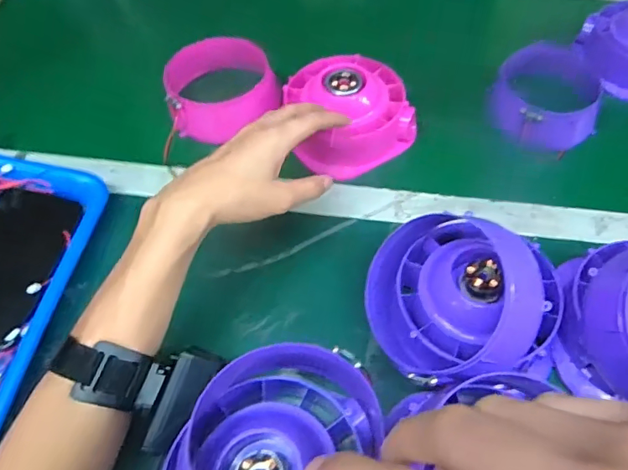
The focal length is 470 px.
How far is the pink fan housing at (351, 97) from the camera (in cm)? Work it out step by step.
Endpoints: (284, 104), (410, 104)
Real span ≈ 13.8 cm
Span in pixels = 410 − 284 = 126 px
Depth = focal length × real span / span in pixels = 470 × 13.8 / 126 = 51.5 cm
